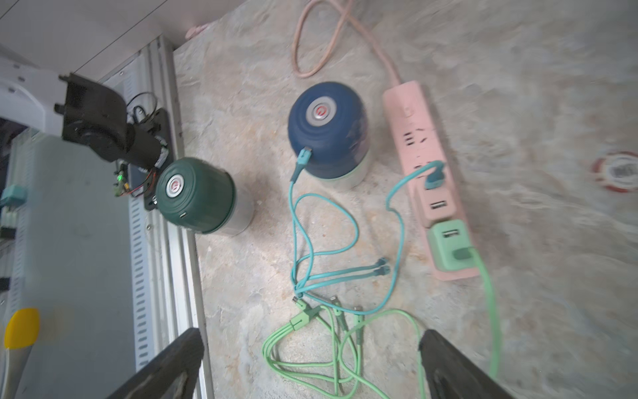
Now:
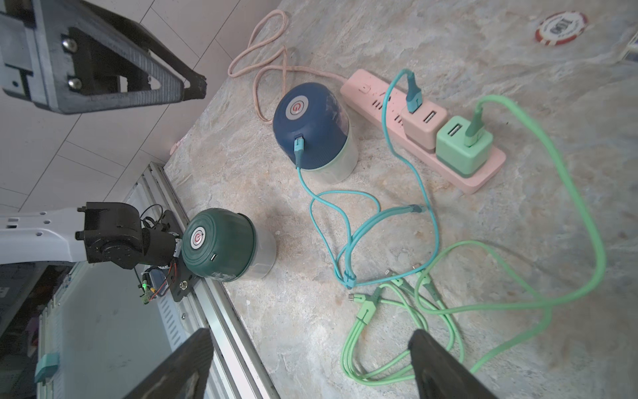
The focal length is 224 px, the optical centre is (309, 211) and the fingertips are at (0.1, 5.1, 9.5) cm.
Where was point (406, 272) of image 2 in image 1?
[347, 309]
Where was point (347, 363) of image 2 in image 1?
[267, 347]
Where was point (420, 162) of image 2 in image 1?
[413, 220]
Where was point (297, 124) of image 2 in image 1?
[313, 132]
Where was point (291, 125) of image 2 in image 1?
[307, 129]
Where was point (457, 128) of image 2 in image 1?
[453, 233]
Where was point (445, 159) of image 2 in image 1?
[430, 243]
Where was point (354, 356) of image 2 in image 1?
[275, 344]
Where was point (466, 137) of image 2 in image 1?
[453, 254]
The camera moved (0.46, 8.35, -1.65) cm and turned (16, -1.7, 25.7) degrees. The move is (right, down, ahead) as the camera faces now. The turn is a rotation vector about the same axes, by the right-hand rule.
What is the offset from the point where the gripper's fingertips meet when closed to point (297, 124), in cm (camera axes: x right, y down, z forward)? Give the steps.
Match in image 1: (313, 132)
Lens distortion: small
With the camera's turn undone = (313, 132) rotated by (-16, 1.7, -25.7) degrees = (300, 200)
Disparity in y = 200 - 124 = 76 px
Pixels from centre = 200 - 211 = -11 px
Depth = (focal length * move down - pixels from centre * move ahead) / disparity = (224 * 8.35 - (-11) * (-1.65)) / 76 = (1870.4 - 18.15) / 76 = 1852.25 / 76 = 24.4 cm
Right of the camera ~ -1.3 cm
Down from the camera ~ -8.8 cm
Offset = (right, down, depth) - fingertips = (-1.3, -8.8, 24.4) - (0.1, 5.1, 9.5) = (-1.4, -13.9, 14.9) cm
Between the fingers? no
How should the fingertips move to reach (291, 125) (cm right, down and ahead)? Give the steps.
Match in image 1: (307, 129)
Lens distortion: small
With the camera's turn undone = (307, 129) rotated by (-16, 1.7, -25.7) degrees = (293, 200)
Disparity in y = 200 - 125 = 75 px
Pixels from centre = 200 - 211 = -11 px
Depth = (focal length * move down - pixels from centre * move ahead) / disparity = (224 * 8.35 - (-11) * (-1.65)) / 75 = (1870.4 - 18.15) / 75 = 1852.25 / 75 = 24.7 cm
Right of the camera ~ -1.9 cm
Down from the camera ~ -8.8 cm
Offset = (right, down, depth) - fingertips = (-1.9, -8.8, 24.7) - (0.1, 5.1, 9.5) = (-2.0, -13.9, 15.2) cm
Between the fingers? no
